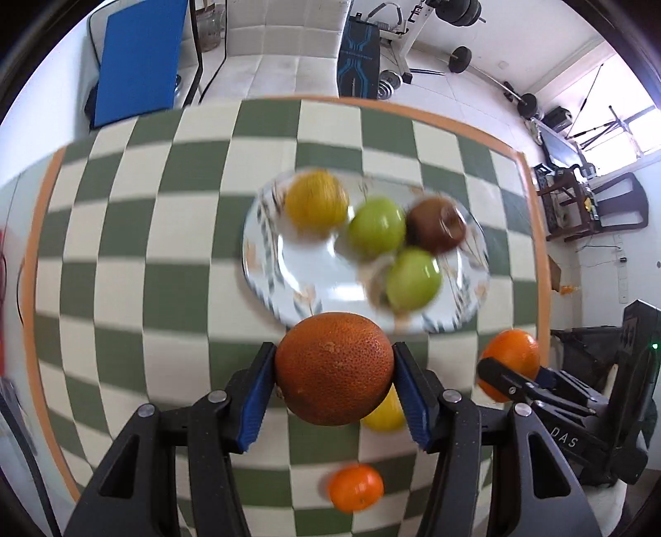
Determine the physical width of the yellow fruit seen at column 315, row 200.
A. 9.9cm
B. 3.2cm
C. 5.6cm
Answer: C.
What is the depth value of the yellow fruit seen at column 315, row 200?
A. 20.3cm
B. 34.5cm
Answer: A.
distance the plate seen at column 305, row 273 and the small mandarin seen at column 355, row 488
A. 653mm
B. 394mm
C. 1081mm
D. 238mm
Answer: D.
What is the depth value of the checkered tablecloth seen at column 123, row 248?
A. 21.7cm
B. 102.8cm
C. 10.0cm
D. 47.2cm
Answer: A.
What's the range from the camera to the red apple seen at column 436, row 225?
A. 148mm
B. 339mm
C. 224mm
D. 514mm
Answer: C.
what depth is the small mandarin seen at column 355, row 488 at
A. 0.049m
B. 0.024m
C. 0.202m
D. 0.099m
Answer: C.
